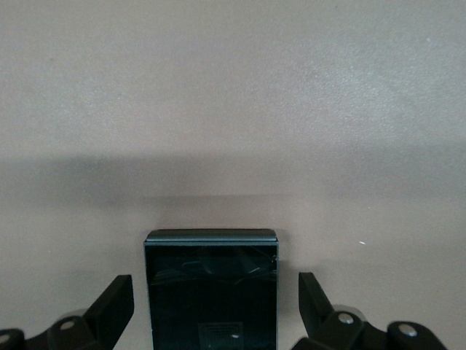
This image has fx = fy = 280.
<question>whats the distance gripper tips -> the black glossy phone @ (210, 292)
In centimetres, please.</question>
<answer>I'd put it at 1.7 centimetres.</answer>
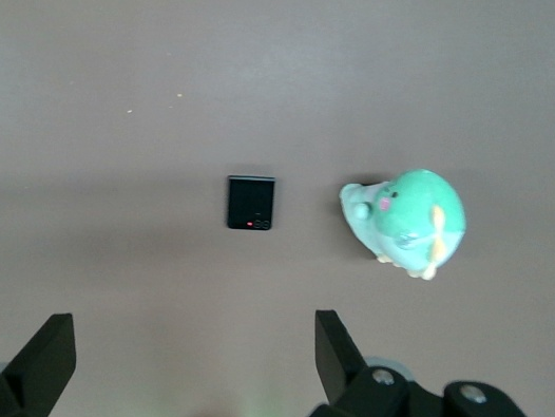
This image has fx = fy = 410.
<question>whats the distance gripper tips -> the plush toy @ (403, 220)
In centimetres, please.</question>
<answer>I'd put it at 38.5 centimetres.</answer>
